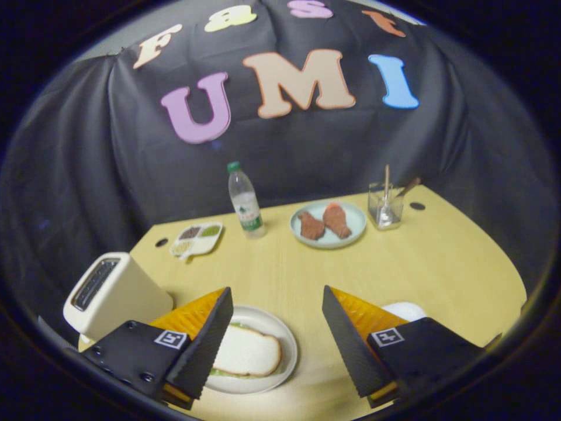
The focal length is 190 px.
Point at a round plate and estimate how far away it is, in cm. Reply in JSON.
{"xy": [331, 241], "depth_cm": 45.5}
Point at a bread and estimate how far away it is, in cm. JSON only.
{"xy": [250, 352], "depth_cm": 21.5}
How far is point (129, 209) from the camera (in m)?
0.678
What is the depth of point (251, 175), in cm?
69.1
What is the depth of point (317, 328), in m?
0.262
